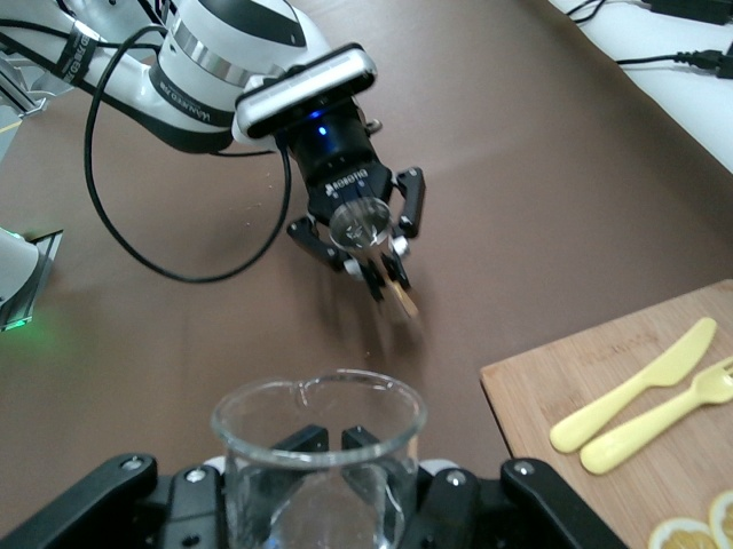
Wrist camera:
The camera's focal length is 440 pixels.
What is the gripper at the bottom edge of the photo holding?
A clear glass beaker
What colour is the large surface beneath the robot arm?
Brown
depth check: the point seen at (357,220) vs the point at (266,429), which is farther
the point seen at (357,220)
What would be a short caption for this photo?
Two robot grippers at work
